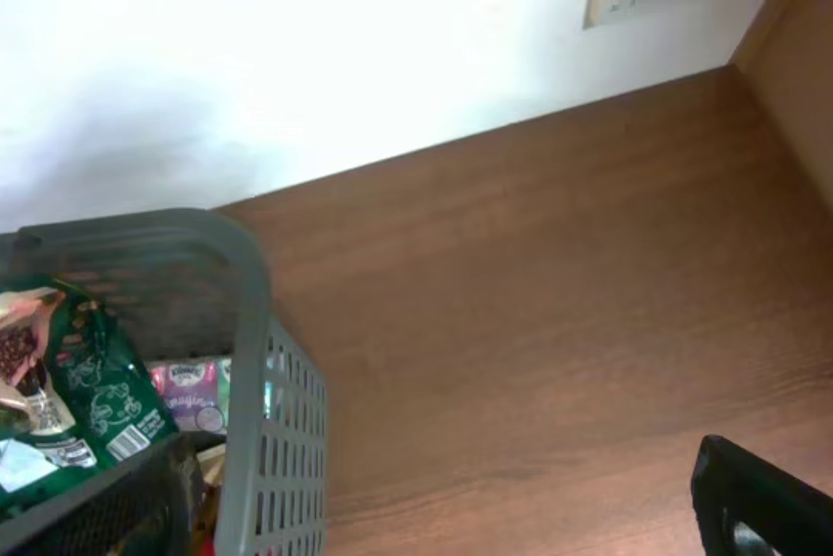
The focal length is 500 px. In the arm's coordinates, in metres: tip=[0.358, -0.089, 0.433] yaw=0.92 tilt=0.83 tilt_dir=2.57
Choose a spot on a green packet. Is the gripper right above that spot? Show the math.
Green packet: at (62, 411)
Where the gripper would land: (485, 482)
Error right in the image ≈ -0.310 m
Error up in the image ≈ 0.043 m
Image right, in the arm's axes = (cos(yaw), sin(yaw)) = (cos(0.92), sin(0.92)) = (0.606, 0.796)
Image up, in the arm's axes = (-sin(yaw), cos(yaw)) = (-0.796, 0.606)
Move = error right × image right + error up × image up = -0.310 × (0.606, 0.796) + 0.043 × (-0.796, 0.606) = (-0.222, -0.221) m
New position = tip + move = (0.358, -0.089) + (-0.222, -0.221) = (0.136, -0.310) m
Distance to move = √((-0.222)² + (-0.221)²) = 0.313 m
Lined up (within 0.02 m)? 0.313 ≥ 0.02, so no
